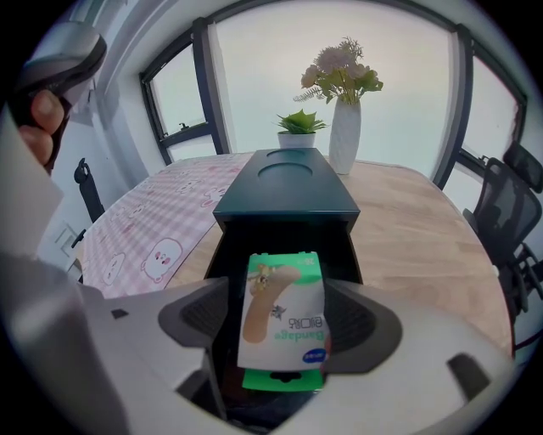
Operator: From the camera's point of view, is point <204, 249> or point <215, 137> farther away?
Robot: Point <215, 137>.
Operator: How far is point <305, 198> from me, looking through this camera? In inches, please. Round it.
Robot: Approximately 5 in.
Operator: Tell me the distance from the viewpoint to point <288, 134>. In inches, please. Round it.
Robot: Approximately 11 in.
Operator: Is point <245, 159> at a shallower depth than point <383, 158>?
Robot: Yes.
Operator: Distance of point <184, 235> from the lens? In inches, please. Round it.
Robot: Approximately 8 in.
